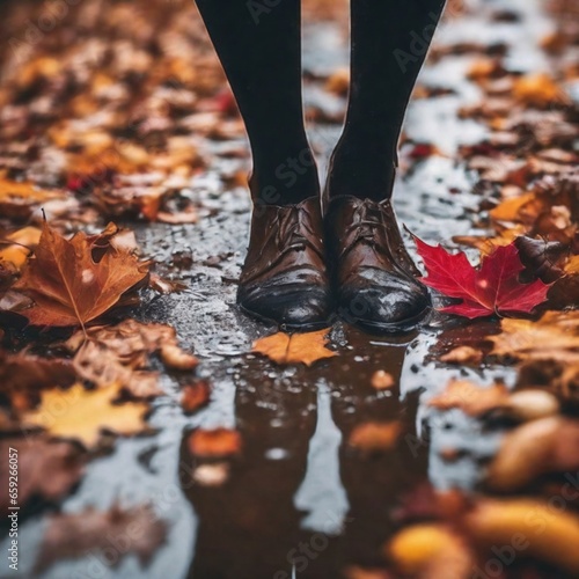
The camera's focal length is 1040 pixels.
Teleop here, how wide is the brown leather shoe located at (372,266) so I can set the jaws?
0.082 meters
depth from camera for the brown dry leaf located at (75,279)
1.029 meters
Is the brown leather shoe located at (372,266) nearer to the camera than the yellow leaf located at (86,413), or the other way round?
the yellow leaf
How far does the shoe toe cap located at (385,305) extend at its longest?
0.091 meters
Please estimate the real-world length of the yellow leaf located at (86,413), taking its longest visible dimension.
0.104 meters
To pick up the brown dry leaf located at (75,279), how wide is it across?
0.132 meters
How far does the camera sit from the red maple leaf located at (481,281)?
1.039 meters
